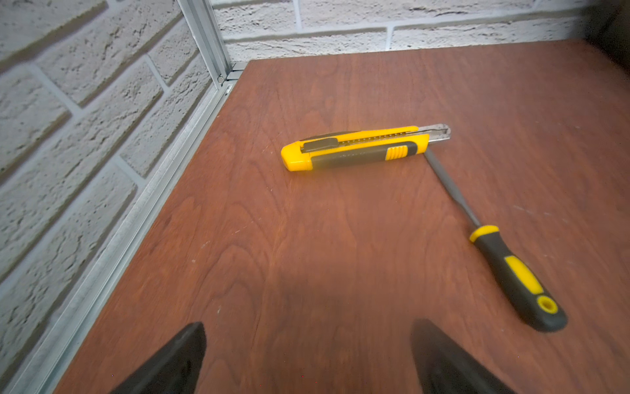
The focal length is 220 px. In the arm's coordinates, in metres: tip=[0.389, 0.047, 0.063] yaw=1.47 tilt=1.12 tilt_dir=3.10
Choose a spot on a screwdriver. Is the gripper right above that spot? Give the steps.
Screwdriver: pixel (539, 311)
Where the gripper would land: (323, 341)
Error right in the picture ≈ 0.119 m
Error up in the picture ≈ 0.009 m
Picture right, in the arm's axes = (cos(yaw), sin(yaw)) = (cos(1.47), sin(1.47)) = (0.101, 0.995)
Picture up, in the arm's axes = (-sin(yaw), cos(yaw)) = (-0.995, 0.101)
Move = error right × picture right + error up × picture up = 0.119 × (0.101, 0.995) + 0.009 × (-0.995, 0.101) = (0.003, 0.119) m
Goal = tip + move = (0.389, 0.047) + (0.003, 0.119) = (0.392, 0.166) m
Distance to move = √(0.003² + 0.119²) = 0.119 m
Lined up (within 0.02 m)? 0.119 ≥ 0.02, so no
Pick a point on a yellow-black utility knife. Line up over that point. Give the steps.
Yellow-black utility knife: pixel (335, 149)
Where the gripper would land: (323, 341)
Error right in the picture ≈ 0.019 m
Error up in the picture ≈ 0.145 m
Picture right, in the arm's axes = (cos(yaw), sin(yaw)) = (cos(1.47), sin(1.47)) = (0.101, 0.995)
Picture up, in the arm's axes = (-sin(yaw), cos(yaw)) = (-0.995, 0.101)
Move = error right × picture right + error up × picture up = 0.019 × (0.101, 0.995) + 0.145 × (-0.995, 0.101) = (-0.142, 0.034) m
Goal = tip + move = (0.389, 0.047) + (-0.142, 0.034) = (0.247, 0.081) m
Distance to move = √((-0.142)² + 0.034²) = 0.146 m
Lined up to begin with (within 0.02 m)? 0.146 ≥ 0.02, so no
